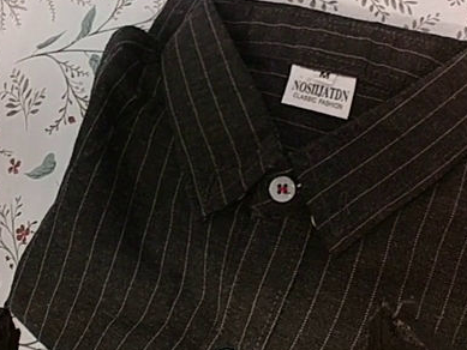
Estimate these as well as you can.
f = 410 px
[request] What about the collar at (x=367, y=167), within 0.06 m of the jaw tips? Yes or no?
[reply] No.
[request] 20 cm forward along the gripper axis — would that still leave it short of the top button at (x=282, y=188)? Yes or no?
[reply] No.
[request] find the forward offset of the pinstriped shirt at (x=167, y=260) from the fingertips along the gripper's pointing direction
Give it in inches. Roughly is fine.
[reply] 3
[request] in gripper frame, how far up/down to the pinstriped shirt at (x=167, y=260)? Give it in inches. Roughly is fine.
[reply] 2 down
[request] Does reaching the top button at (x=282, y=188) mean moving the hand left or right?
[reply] right
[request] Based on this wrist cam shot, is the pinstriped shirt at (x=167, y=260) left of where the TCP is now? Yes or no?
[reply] Yes.
